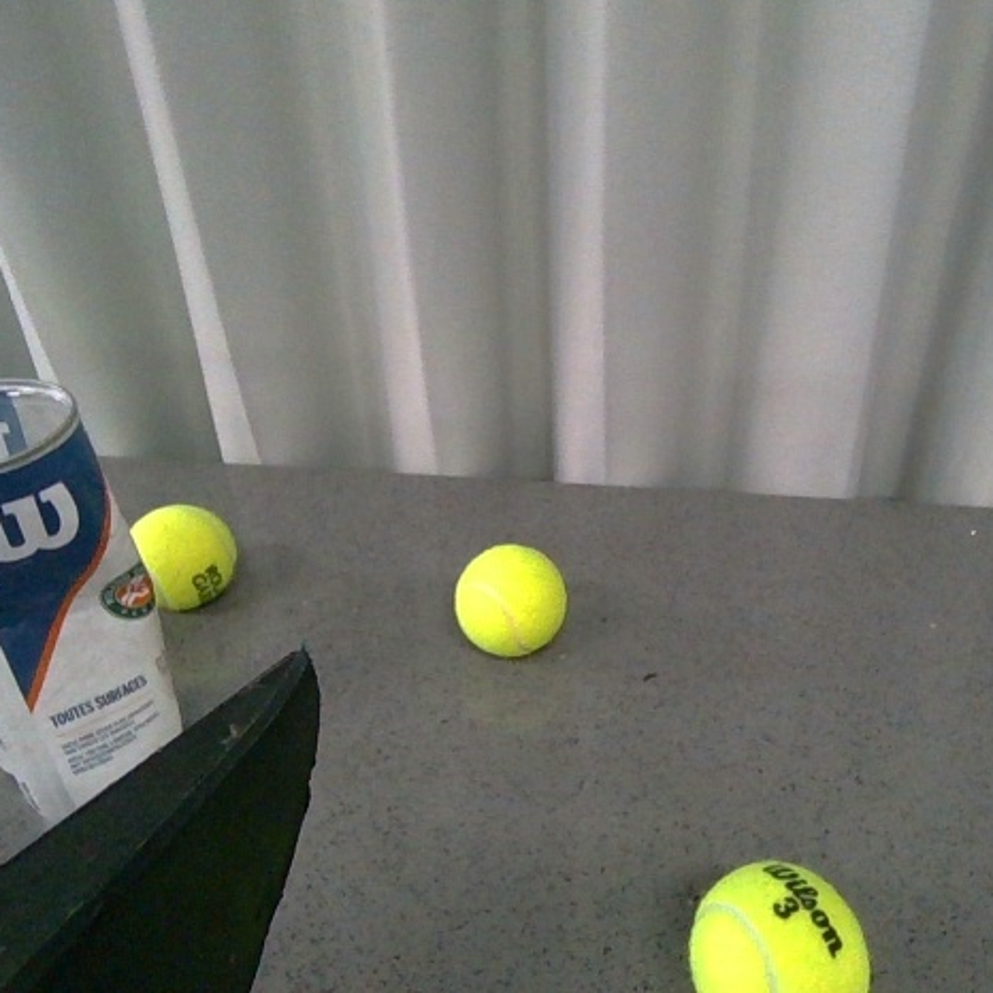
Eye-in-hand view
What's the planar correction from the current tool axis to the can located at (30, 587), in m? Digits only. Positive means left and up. (+0.216, -0.118)
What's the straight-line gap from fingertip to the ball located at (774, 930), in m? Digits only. 0.254
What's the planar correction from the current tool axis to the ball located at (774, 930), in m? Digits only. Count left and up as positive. (-0.059, -0.221)
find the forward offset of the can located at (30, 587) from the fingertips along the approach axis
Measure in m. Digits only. 0.177
